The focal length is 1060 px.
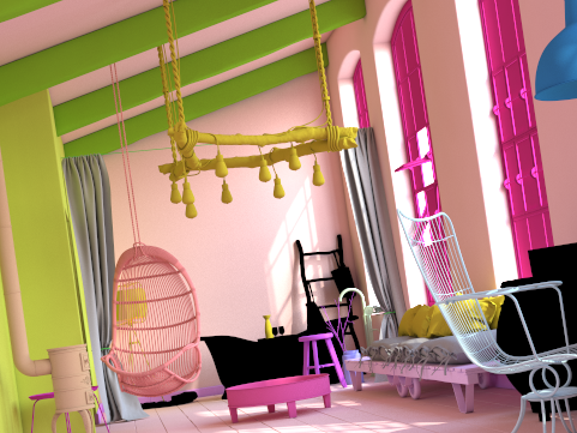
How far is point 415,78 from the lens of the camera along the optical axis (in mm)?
10708

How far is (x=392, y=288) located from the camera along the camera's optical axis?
11295 mm

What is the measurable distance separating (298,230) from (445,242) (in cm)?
323

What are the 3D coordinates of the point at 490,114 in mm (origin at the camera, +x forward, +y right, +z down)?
(8680, 1620, -813)

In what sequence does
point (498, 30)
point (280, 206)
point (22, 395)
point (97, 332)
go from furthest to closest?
point (280, 206) → point (97, 332) → point (22, 395) → point (498, 30)

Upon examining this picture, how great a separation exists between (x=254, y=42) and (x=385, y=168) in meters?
1.89

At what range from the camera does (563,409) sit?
6.41 metres

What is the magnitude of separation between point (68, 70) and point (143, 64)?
1894 mm

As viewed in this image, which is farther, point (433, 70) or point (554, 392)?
point (433, 70)

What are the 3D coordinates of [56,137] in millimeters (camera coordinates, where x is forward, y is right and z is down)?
(10770, -2328, -790)

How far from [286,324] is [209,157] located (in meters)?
2.26

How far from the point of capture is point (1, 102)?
28.7 feet

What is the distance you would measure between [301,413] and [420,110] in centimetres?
348

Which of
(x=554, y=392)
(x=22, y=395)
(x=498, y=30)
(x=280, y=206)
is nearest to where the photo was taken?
(x=554, y=392)

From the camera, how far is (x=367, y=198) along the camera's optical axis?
37.5 feet

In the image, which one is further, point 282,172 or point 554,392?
point 282,172

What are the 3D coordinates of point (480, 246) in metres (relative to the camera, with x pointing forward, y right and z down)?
(8.77, 1.58, 0.25)

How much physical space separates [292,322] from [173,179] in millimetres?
4243

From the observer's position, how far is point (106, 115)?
10876mm

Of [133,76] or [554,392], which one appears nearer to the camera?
[554,392]

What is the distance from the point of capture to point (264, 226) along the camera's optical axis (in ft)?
43.3

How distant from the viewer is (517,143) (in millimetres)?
8327

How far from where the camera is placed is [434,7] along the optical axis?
9229mm
